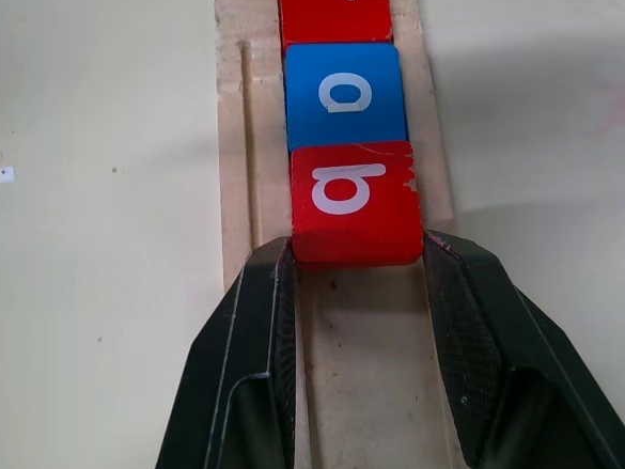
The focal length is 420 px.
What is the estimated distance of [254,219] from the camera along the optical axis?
0.118 metres

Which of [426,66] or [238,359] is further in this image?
[426,66]

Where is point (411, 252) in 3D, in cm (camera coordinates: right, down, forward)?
(2.3, 0.4, 9.6)

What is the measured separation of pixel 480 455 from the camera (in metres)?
0.067

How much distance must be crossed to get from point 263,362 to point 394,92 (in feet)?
0.295

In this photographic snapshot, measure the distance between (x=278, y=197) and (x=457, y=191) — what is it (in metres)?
0.052

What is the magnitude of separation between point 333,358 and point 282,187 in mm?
48

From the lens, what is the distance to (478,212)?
0.399 feet

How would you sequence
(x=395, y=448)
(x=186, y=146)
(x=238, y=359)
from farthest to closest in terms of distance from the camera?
(x=186, y=146)
(x=395, y=448)
(x=238, y=359)

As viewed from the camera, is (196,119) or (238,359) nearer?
(238,359)

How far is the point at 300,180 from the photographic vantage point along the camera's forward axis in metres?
0.103

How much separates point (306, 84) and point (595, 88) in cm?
9.4

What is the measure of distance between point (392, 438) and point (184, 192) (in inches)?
3.46

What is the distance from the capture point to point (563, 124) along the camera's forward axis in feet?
0.428

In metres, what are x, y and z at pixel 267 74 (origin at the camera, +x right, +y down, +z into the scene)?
(-0.014, -0.049, 0.127)

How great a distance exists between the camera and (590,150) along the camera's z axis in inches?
5.07

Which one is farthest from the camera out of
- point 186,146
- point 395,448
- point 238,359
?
point 186,146

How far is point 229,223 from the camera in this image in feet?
0.392

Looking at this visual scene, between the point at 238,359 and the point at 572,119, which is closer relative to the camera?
the point at 238,359

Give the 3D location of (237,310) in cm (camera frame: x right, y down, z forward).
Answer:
(-1.2, 1.2, 6.9)

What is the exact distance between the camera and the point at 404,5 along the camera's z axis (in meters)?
0.137

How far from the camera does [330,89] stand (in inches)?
4.76
